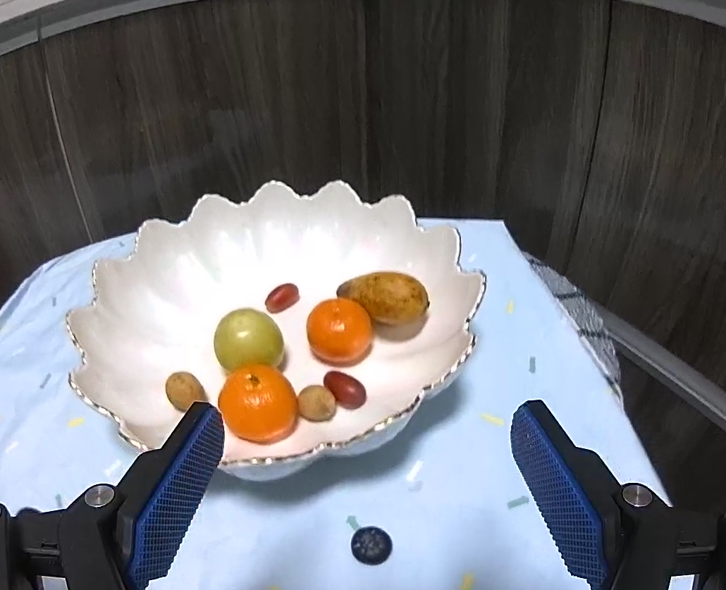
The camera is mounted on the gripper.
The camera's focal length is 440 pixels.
Can you tell if pixel column 554, row 131 is closer to the camera than pixel column 245, row 7?
A. Yes
B. No
Answer: A
What depth does the camera see pixel column 344, row 333 at?
A. 18.2cm
B. 28.9cm
C. 11.5cm
D. 7.2cm
Answer: B
what depth is pixel column 698, row 525 at
A. 1.7cm
B. 5.9cm
C. 0.9cm
D. 3.2cm
Answer: B
Check whether pixel column 256, row 88 lies at a greater depth than pixel column 111, row 252.
A. No
B. Yes
Answer: B
How far away from the viewer does pixel column 181, row 99 sit?
A. 18.8cm
B. 76.8cm
C. 48.1cm
D. 30.1cm
Answer: C
Tell me how far it is between pixel column 181, row 99 and pixel column 554, row 131.
A. 44.4cm
B. 28.1cm
C. 17.7cm
Answer: A
what is distance between pixel column 245, row 7 and pixel column 111, row 252
A. 9.1cm
B. 4.7cm
C. 35.1cm
D. 17.9cm
Answer: C
